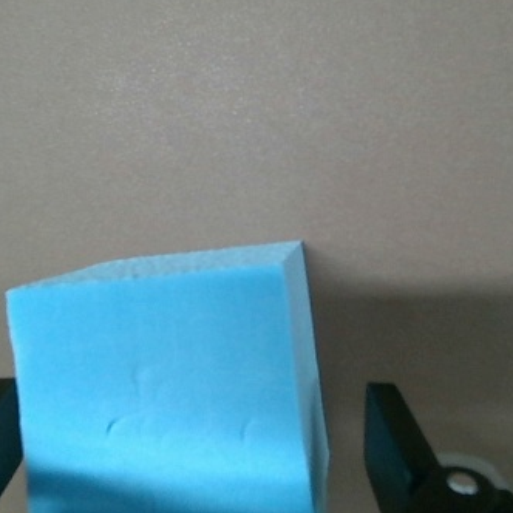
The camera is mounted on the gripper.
Measure how far the light blue block is from the gripper's fingertips. Tell me briefly.
Roughly 57mm.
